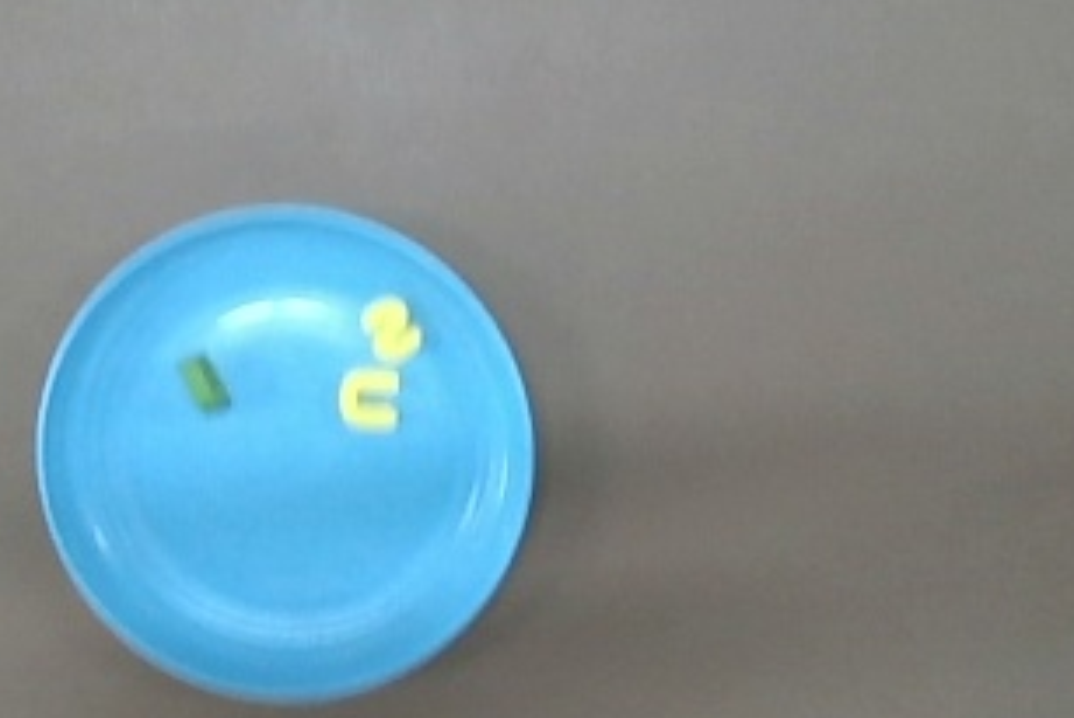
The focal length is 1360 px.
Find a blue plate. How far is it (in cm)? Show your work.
Position in the image: (288, 418)
Edge pixels: (286, 208), (286, 702)
Span in the image = 702 - 208 = 494 px
True span ~ 19.8 cm
Distance = focal length * true span / span in the image = 1360 * 19.8 / 494 = 54.5 cm
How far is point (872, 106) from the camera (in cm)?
54.0
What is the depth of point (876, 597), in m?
0.565
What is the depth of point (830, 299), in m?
0.550
